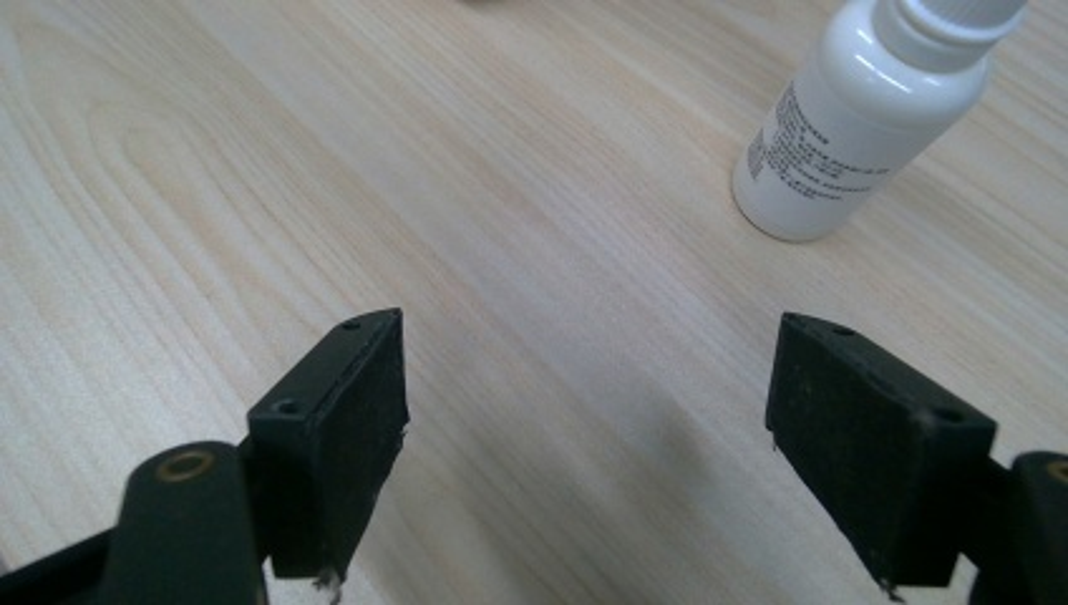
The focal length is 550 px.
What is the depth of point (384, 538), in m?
0.113
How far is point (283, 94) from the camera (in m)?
0.151
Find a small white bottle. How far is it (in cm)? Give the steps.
Location: (870, 119)
Endpoints: (808, 59), (930, 140)
Size in the image = √((930 − 808)² + (140 − 59)²) = 146 px
Actual size ≈ 2.8 cm
Distance from the camera = focal length × actual size ÷ size in the image = 550 × 2.8 ÷ 146 = 10.5 cm
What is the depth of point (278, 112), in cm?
14.9
